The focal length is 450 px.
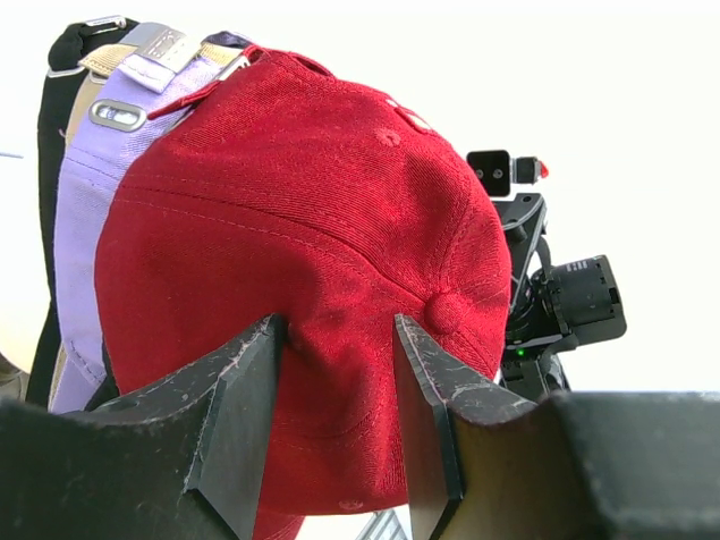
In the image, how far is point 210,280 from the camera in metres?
0.14

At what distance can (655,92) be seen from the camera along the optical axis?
0.66 m

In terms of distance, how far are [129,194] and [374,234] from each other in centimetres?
8.2

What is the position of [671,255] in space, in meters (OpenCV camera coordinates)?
(0.464, -0.021, 0.665)

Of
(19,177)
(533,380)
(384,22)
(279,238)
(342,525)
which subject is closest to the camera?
(279,238)

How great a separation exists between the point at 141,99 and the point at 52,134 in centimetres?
4.9

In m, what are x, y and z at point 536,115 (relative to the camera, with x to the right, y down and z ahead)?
(0.290, -0.253, 0.733)

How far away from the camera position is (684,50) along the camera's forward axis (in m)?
0.64

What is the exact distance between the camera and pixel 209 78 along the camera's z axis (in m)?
0.18

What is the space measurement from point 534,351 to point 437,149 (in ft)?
0.98

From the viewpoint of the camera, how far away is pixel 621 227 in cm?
69.1

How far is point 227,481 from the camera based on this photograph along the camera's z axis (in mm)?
90

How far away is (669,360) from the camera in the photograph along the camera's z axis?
2.227 feet

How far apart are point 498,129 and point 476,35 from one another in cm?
16.7

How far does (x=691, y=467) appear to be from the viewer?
1.21 inches

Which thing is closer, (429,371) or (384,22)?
(429,371)

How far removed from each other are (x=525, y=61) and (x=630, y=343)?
1.585 feet

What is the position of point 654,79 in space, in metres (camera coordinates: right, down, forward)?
(0.432, -0.279, 0.657)

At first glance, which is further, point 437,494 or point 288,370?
point 288,370

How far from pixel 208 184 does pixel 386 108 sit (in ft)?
0.22

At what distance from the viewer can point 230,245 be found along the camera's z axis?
0.14 meters

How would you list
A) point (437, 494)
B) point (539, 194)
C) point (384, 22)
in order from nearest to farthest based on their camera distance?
point (437, 494), point (539, 194), point (384, 22)

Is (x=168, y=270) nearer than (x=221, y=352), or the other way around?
(x=221, y=352)
